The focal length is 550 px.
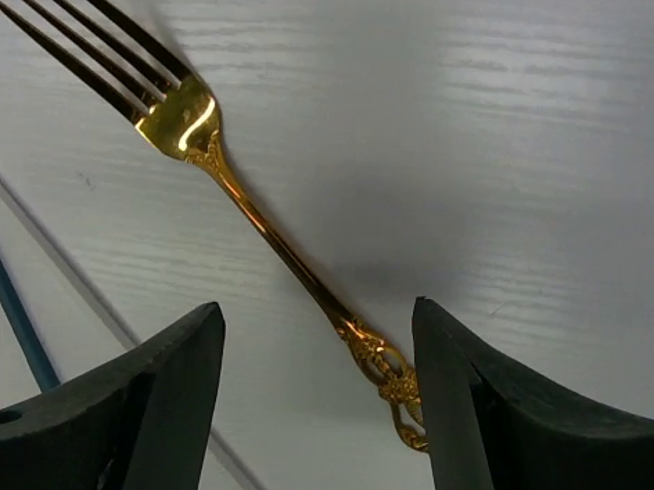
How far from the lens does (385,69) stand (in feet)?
0.544

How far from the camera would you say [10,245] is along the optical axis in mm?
199

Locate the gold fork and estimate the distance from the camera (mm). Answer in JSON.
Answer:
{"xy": [254, 220], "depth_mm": 180}

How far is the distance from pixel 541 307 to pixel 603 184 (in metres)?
0.045

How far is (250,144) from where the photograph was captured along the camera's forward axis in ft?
0.583

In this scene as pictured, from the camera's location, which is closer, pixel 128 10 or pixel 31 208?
pixel 128 10

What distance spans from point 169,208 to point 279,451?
0.333 feet

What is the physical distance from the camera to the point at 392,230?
180 mm

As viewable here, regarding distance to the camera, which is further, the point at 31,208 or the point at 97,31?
the point at 31,208

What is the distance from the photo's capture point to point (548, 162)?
0.168 metres

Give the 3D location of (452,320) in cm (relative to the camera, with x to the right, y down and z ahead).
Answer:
(2.9, 1.7, 12.5)

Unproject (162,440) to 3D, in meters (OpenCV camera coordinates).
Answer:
(-0.029, 0.035, 0.098)

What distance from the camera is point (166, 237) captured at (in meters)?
0.191

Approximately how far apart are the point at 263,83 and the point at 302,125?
0.69 inches

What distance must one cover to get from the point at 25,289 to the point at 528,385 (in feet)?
0.610

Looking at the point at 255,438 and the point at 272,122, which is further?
the point at 255,438

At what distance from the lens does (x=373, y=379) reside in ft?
0.639

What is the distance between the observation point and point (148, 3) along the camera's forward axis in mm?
169
